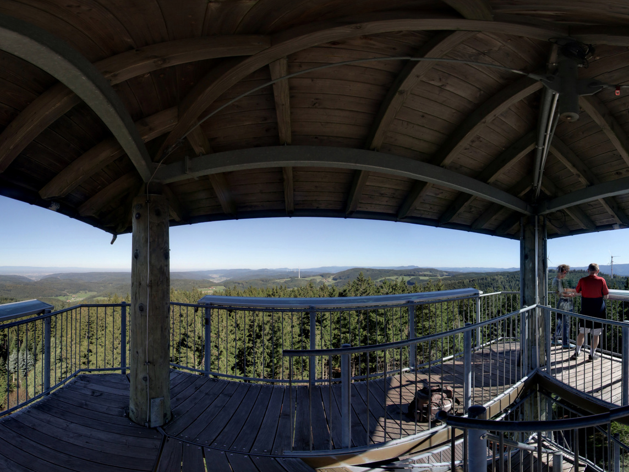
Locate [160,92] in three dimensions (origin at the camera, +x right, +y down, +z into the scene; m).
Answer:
(-1.51, -1.50, 4.91)

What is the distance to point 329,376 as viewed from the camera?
19.3 feet

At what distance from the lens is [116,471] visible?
4303 millimetres

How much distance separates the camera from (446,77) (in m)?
4.87

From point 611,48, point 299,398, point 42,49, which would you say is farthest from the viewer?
point 299,398

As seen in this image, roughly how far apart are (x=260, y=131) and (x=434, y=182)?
248 centimetres

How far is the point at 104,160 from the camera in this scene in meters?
5.68

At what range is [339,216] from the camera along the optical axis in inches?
300

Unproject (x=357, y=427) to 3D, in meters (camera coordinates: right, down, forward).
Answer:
(0.60, 2.32, 5.14)

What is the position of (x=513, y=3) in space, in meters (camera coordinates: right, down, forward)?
(1.67, -1.92, 3.32)

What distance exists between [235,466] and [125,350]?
3.78m

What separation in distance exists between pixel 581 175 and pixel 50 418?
8104 millimetres

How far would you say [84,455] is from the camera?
4722 millimetres

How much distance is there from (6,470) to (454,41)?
5877mm

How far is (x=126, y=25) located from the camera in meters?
3.88

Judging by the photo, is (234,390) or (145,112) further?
(234,390)

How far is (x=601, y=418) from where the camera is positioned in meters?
2.44

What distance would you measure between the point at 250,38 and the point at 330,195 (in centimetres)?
356

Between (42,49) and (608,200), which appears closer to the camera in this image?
(42,49)

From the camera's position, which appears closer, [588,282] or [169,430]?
[169,430]

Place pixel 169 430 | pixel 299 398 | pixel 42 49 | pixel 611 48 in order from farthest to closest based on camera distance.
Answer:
pixel 299 398, pixel 169 430, pixel 611 48, pixel 42 49

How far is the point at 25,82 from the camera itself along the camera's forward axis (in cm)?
464

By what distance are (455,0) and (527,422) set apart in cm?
302
